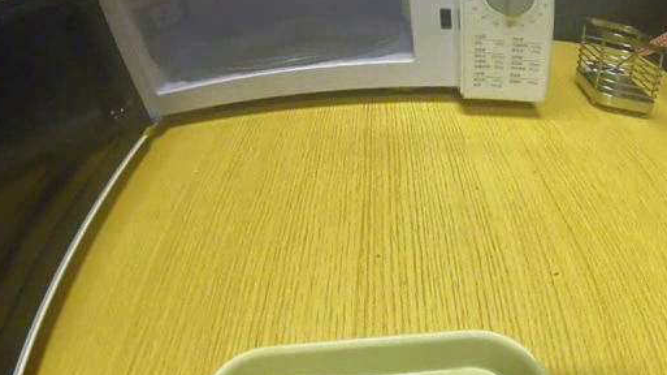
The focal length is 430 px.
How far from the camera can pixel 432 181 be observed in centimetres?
29.4

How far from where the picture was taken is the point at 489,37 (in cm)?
31.4

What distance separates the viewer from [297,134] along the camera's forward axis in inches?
14.51

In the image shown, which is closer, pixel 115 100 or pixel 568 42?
pixel 115 100

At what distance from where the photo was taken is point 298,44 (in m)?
0.41

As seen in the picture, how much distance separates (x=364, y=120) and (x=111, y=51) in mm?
258

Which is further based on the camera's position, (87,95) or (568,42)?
(568,42)

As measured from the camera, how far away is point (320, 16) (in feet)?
1.27

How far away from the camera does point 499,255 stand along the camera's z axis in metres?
0.23

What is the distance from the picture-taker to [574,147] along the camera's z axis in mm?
318

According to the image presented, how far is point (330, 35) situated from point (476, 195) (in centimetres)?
24.2

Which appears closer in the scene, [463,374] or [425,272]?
[463,374]

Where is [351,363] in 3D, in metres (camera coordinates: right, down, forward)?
(0.008, 0.089, 0.174)

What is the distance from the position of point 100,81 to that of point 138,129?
77 mm

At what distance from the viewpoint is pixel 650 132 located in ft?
1.10

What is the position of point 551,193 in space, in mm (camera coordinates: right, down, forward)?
(150, -4, 272)

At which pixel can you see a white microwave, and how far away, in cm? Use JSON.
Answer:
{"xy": [337, 3], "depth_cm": 37.5}

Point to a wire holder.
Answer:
(620, 65)

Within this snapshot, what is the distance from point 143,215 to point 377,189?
7.22 inches
